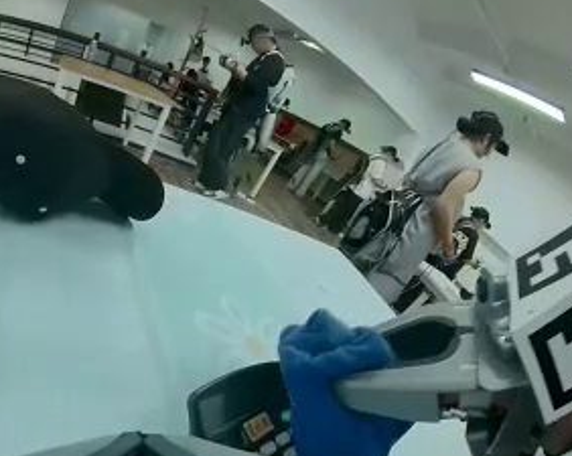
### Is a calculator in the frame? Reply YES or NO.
YES

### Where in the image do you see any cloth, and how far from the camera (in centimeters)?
(335, 388), 20.2 centimetres

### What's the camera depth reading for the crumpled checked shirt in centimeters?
I can't spot any crumpled checked shirt.

